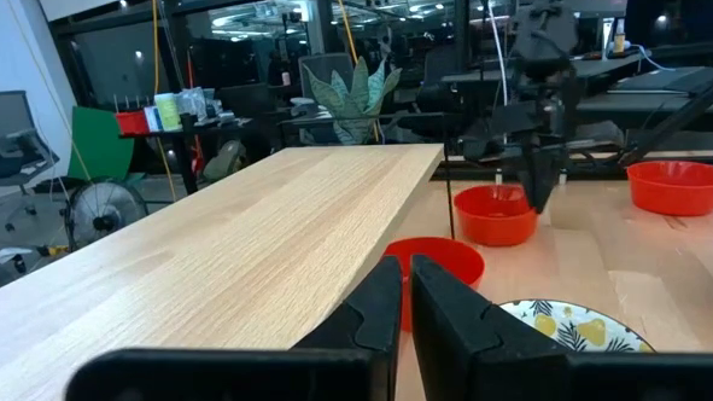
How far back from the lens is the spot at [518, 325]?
That's 0.06 m.
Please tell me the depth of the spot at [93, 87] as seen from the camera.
That's 4.25 m.
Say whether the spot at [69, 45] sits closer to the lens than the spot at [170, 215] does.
Nope.
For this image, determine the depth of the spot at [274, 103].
Estimated at 2.98 m.
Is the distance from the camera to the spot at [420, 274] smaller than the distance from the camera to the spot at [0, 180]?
Yep.
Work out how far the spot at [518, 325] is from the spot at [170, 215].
Straight line: 0.31 m.
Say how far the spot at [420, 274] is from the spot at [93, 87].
Around 5.17 m.
